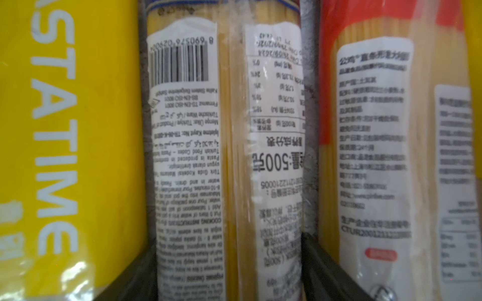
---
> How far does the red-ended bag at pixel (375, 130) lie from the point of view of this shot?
0.082 meters
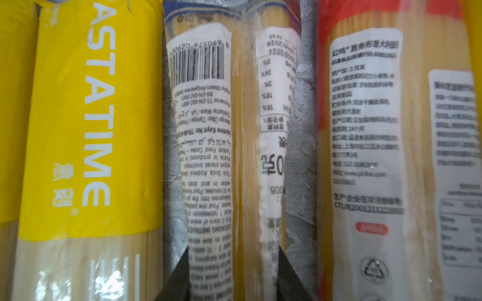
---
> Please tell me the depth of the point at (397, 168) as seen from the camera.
0.083 meters
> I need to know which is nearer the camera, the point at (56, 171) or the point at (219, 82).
the point at (219, 82)
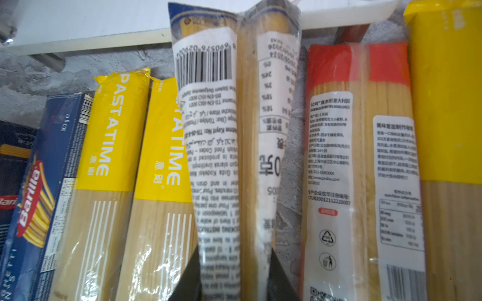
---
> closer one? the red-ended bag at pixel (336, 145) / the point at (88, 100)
the red-ended bag at pixel (336, 145)
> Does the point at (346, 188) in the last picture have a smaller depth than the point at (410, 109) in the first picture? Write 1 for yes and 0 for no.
0
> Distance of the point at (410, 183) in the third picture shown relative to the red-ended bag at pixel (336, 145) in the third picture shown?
0.055 meters
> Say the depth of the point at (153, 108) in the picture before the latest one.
0.107 meters
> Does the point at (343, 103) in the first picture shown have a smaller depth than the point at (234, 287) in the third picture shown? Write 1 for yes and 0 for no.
0
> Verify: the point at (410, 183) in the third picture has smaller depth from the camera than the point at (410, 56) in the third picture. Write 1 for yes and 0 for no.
1
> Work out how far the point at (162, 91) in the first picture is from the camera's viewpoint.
0.079 meters
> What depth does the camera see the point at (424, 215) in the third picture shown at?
0.125 meters
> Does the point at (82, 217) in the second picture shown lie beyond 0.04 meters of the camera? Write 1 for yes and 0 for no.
1
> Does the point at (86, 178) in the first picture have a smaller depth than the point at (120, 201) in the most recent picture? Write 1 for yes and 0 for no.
1
